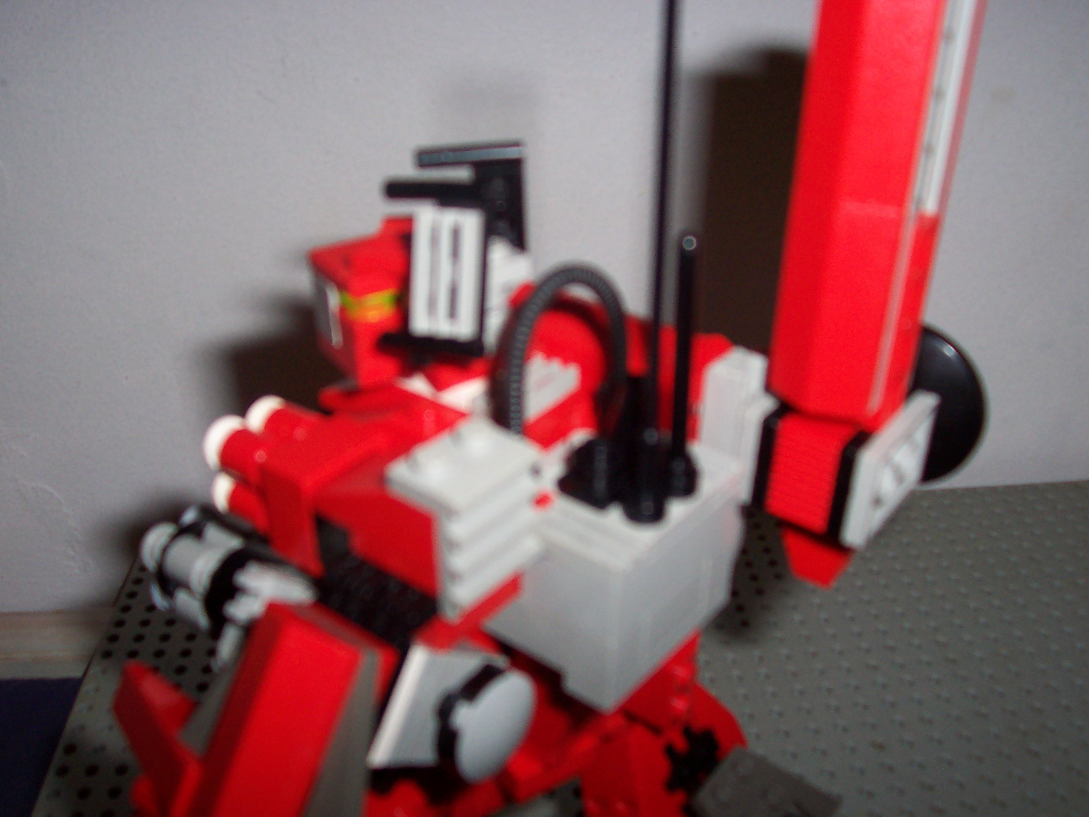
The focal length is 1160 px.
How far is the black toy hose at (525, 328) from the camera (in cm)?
17.4
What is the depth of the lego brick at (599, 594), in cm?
18.4
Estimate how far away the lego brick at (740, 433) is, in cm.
18.9
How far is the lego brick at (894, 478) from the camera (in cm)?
18.6
